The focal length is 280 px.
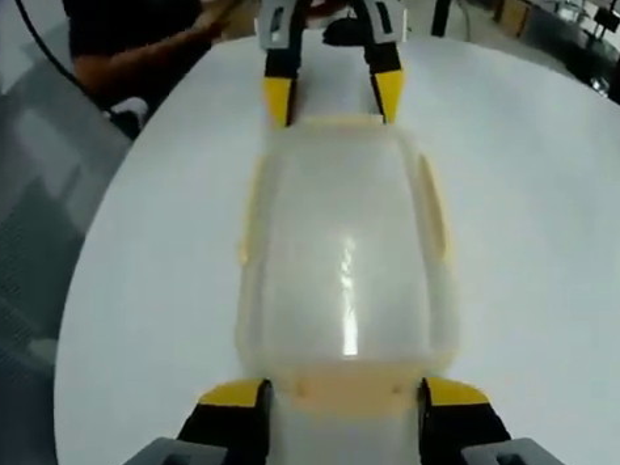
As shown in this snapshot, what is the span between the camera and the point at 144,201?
19.8 centimetres

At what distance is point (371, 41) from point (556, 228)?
7.71 inches

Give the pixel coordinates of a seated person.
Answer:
(134, 18)

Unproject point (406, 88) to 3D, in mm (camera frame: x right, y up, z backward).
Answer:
(97, 153, -249)

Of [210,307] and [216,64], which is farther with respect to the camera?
[216,64]

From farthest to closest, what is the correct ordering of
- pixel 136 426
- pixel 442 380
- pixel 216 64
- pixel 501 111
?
1. pixel 216 64
2. pixel 501 111
3. pixel 136 426
4. pixel 442 380

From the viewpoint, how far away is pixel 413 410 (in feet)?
0.35

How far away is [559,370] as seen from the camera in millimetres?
98

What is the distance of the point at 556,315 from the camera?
11.7 centimetres

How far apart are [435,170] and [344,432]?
0.18 m

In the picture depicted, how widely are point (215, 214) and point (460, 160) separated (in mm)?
185

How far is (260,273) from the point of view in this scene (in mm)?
154

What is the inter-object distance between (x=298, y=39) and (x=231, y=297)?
0.604 feet

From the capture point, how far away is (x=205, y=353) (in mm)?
132

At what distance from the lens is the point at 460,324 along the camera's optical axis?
0.412 feet

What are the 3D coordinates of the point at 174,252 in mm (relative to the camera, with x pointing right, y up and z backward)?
(-90, -12, -168)

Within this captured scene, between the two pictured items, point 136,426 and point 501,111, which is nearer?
point 136,426

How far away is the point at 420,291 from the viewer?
0.454 feet
